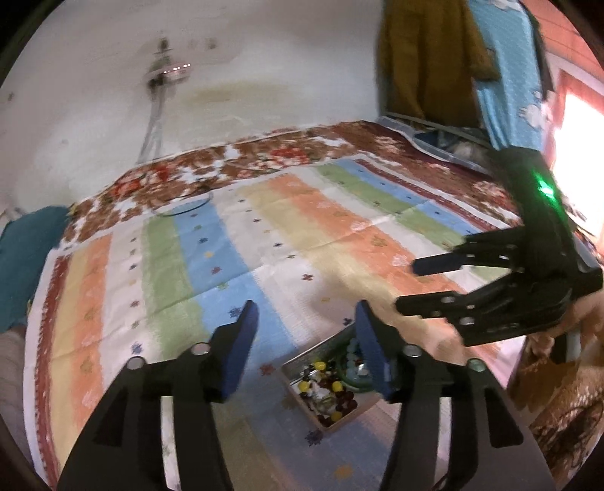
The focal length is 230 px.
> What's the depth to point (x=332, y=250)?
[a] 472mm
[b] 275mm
a
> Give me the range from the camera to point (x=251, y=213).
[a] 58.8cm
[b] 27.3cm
a
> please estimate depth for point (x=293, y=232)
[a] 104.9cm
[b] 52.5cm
b
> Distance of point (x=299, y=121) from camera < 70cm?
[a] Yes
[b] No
b
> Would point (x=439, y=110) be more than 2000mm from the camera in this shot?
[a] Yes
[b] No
b
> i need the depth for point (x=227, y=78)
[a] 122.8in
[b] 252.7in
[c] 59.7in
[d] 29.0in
d
